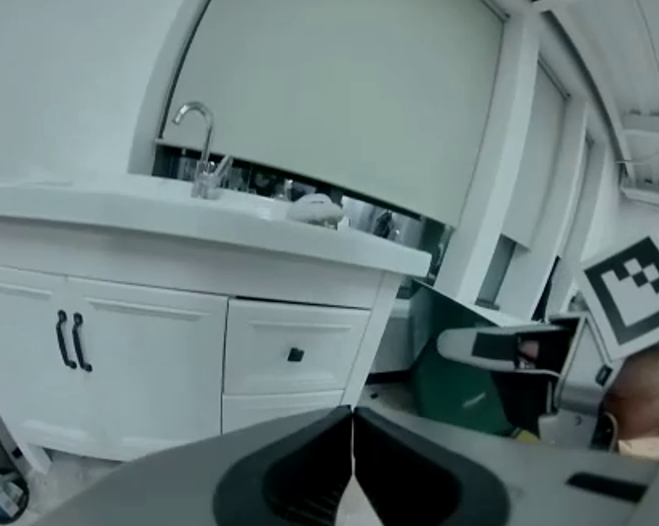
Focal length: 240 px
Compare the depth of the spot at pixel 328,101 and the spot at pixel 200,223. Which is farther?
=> The spot at pixel 328,101
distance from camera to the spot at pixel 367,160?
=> ~1107 millimetres
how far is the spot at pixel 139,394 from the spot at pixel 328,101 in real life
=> ~1201 millimetres
